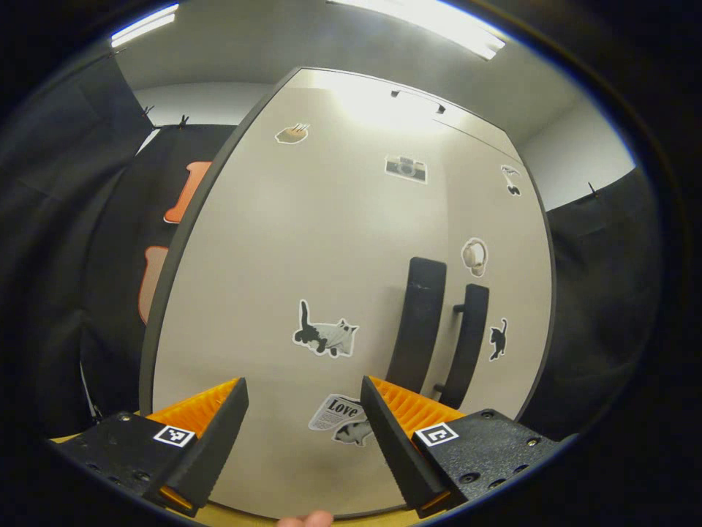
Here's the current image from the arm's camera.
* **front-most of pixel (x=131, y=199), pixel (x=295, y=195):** pixel (x=295, y=195)
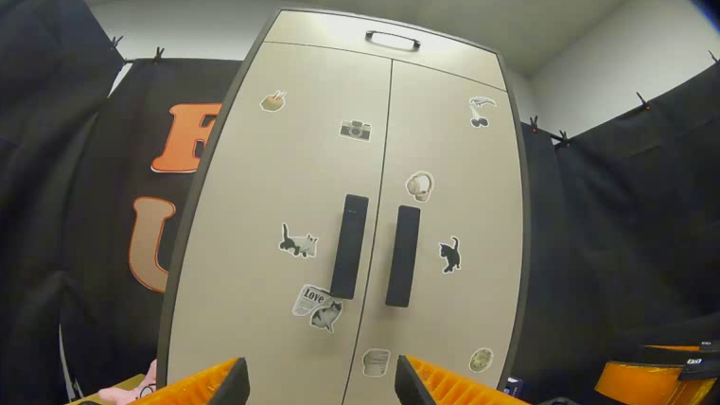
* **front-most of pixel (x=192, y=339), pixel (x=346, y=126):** pixel (x=192, y=339)
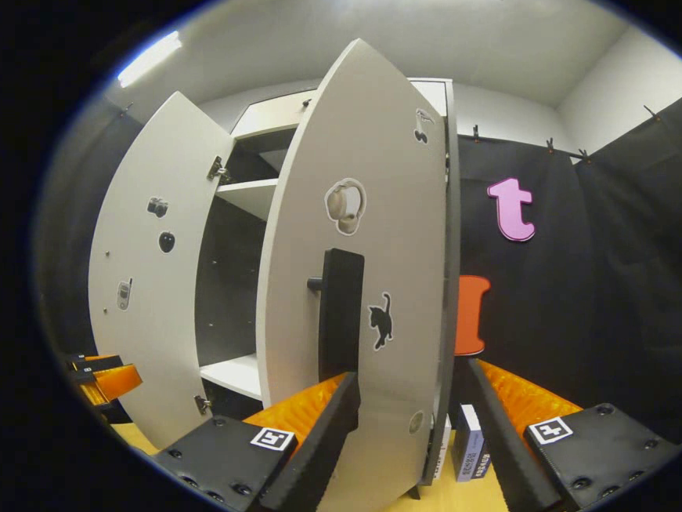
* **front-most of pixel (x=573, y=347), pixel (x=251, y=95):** pixel (x=573, y=347)
